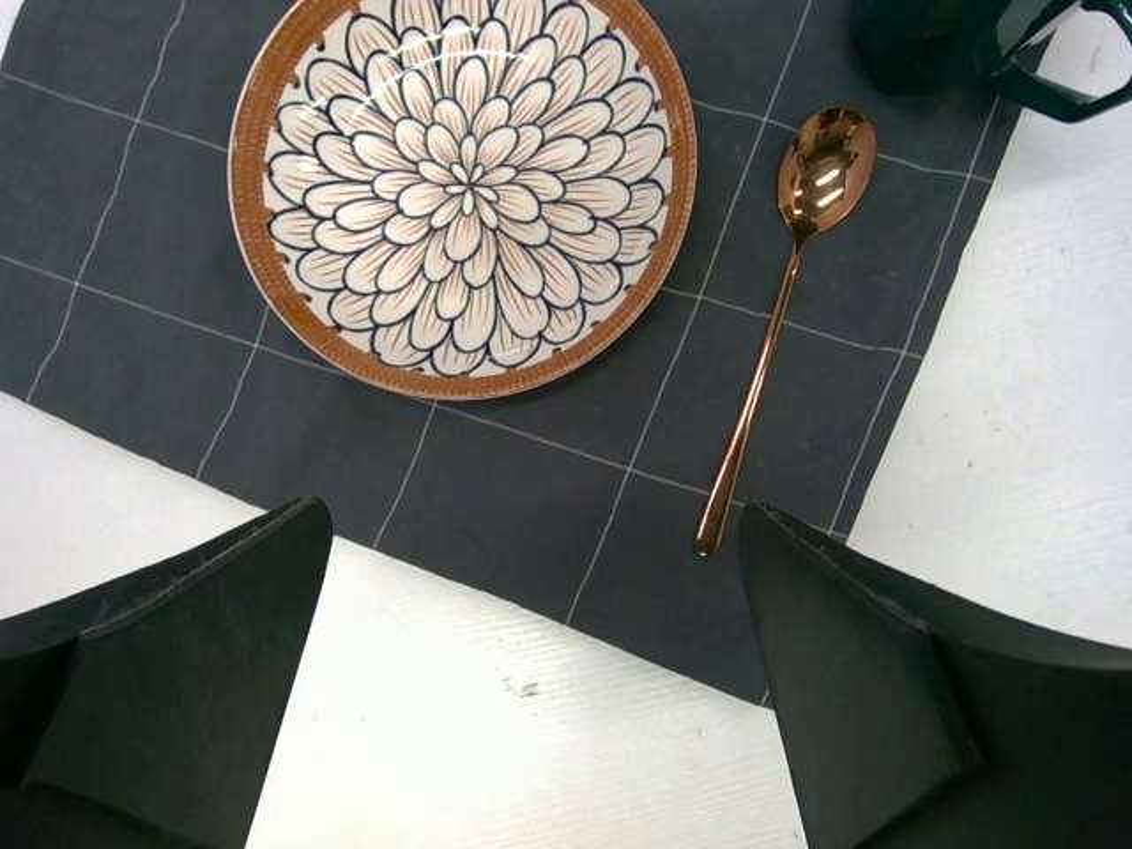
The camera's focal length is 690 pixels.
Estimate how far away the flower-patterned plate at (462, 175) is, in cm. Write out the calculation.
Real size: about 20.2 cm
Edge pixels: (232, 199), (692, 199)
Apparent size = 692 - 232 = 460 px
Distance from the camera = focal length * real size / apparent size = 690 * 20.2 / 460 = 30.3 cm
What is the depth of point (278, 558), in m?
0.123
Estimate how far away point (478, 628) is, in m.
0.334
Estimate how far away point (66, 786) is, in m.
0.071
